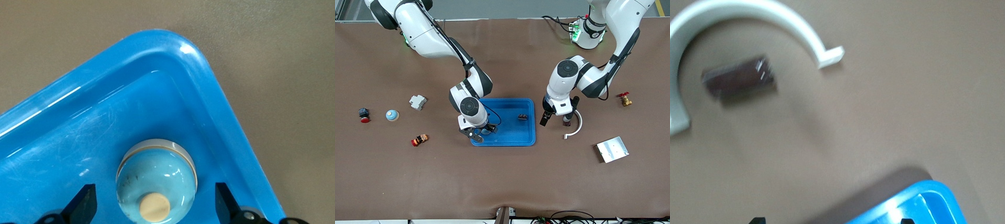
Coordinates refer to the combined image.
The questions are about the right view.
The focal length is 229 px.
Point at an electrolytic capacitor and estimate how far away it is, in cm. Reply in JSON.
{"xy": [738, 78], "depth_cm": 21.5}
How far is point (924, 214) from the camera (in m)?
0.286
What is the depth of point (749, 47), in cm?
23.8
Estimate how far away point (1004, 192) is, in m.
0.302
